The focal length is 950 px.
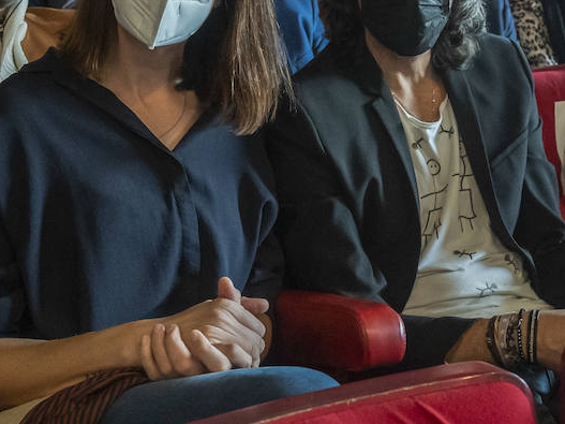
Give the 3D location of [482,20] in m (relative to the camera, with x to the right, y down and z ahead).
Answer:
(0.35, -0.33, 1.63)

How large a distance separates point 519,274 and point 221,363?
0.66 meters

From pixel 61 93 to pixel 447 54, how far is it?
0.67m

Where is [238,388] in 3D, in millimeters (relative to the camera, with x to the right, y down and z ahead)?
(-46, 186, 1027)

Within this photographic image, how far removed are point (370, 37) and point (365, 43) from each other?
2 centimetres

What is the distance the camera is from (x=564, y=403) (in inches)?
36.3

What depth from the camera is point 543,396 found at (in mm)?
1394

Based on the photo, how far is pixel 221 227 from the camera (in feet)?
4.45

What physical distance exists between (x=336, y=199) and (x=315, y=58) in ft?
0.89

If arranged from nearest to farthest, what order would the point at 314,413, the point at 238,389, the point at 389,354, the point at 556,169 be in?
1. the point at 314,413
2. the point at 238,389
3. the point at 389,354
4. the point at 556,169

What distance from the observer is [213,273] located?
135 centimetres

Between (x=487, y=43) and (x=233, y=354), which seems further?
(x=487, y=43)

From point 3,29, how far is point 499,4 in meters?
1.30

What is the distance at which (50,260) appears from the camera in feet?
4.20

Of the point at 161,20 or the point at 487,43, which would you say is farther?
the point at 487,43

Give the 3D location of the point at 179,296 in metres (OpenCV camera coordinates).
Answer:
(-0.14, 0.12, 1.34)

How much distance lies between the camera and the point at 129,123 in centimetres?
129

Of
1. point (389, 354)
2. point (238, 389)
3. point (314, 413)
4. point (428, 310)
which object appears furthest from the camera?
point (428, 310)

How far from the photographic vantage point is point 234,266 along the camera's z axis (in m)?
1.38

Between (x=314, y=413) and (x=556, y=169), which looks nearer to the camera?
(x=314, y=413)

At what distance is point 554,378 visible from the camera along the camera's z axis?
143 centimetres

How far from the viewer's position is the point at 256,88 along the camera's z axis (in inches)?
55.8

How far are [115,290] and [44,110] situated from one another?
26cm
